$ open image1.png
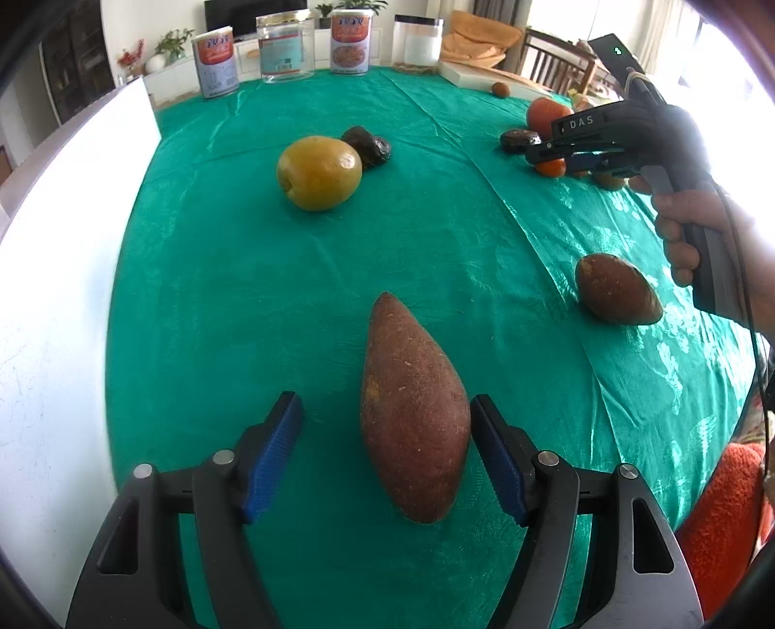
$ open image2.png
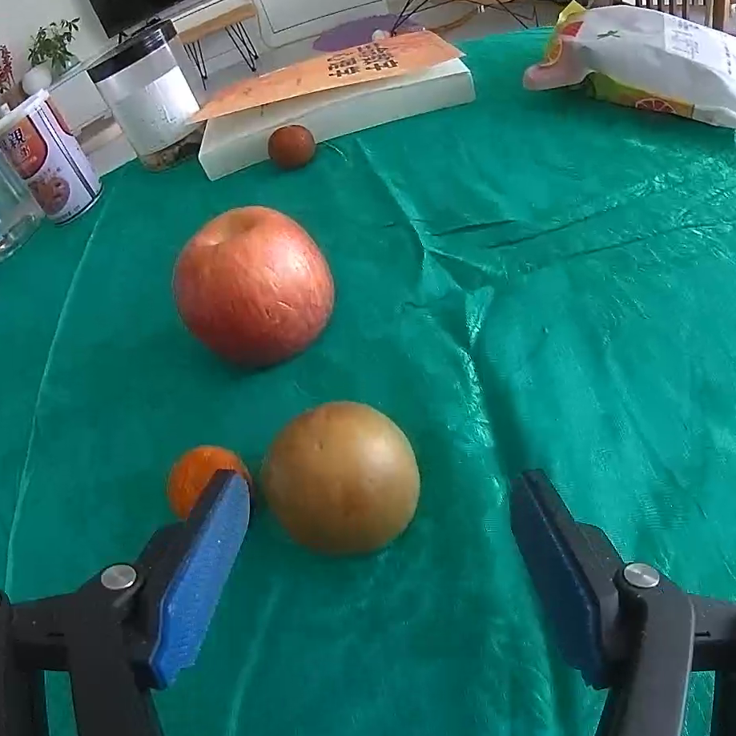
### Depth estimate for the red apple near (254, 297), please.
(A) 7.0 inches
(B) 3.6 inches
A

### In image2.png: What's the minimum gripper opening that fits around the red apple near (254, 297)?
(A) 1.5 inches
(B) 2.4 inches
B

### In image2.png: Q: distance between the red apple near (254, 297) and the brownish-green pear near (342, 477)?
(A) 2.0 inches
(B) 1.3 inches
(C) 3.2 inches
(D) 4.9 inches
C

